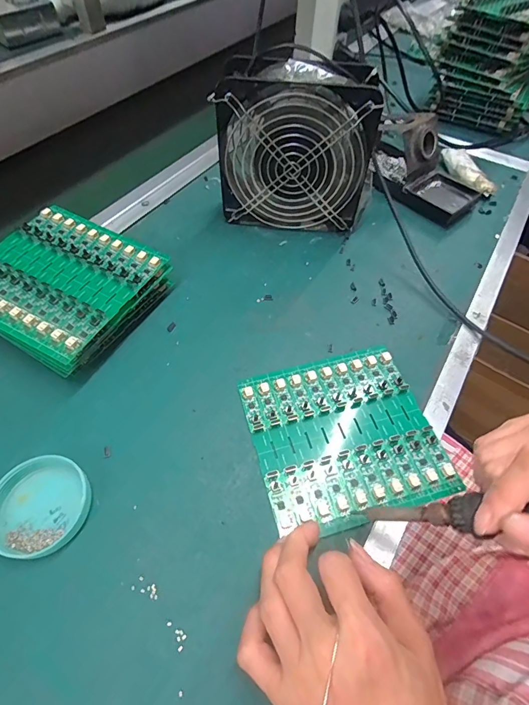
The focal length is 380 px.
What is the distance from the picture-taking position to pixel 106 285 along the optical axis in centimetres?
33.4

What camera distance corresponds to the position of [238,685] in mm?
219

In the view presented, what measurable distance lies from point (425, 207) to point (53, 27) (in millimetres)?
807

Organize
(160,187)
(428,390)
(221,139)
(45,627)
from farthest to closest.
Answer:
(160,187)
(221,139)
(428,390)
(45,627)

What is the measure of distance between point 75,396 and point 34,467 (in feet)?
0.209

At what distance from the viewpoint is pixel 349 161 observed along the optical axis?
1.241 feet

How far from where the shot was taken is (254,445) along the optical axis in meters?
0.300

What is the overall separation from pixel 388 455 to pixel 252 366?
0.135 m

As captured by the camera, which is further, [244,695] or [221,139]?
[221,139]

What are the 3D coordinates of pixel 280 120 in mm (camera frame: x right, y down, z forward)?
(15, -214, 353)

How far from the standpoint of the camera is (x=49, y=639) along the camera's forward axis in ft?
0.760

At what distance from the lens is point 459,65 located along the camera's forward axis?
547 mm

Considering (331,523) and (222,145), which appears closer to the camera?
(331,523)

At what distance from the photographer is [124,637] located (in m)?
0.230

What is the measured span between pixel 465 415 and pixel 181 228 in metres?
0.672

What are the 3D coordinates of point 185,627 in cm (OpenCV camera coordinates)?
(-4.8, 16.8, 23.3)

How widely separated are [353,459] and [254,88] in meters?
0.327

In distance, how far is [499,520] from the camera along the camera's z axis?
184mm

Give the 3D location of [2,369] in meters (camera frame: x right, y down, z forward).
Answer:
(-0.225, 0.015, 0.328)

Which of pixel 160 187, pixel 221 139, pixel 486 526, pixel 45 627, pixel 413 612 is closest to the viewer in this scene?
pixel 486 526

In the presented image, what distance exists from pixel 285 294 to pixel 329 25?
42.3 cm

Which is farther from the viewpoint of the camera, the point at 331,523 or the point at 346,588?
the point at 331,523

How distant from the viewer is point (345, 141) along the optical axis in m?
0.363
